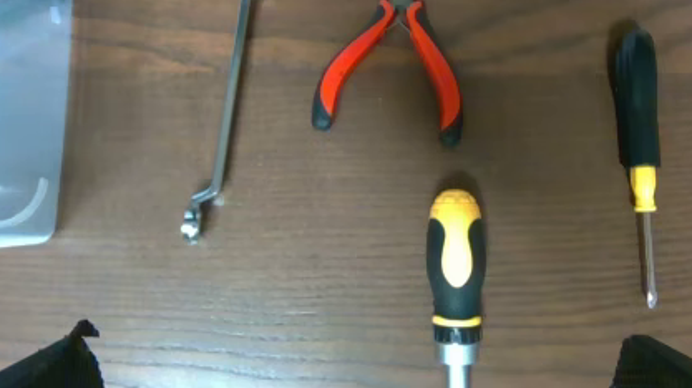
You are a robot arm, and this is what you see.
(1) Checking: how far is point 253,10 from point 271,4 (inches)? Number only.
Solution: 0.4
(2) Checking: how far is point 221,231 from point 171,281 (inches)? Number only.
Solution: 1.5
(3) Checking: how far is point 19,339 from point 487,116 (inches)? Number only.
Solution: 11.0
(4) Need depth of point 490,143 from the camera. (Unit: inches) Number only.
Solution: 11.7
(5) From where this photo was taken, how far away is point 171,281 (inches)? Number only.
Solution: 11.4
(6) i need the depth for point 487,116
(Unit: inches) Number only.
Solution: 11.8
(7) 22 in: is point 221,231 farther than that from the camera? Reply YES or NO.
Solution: NO
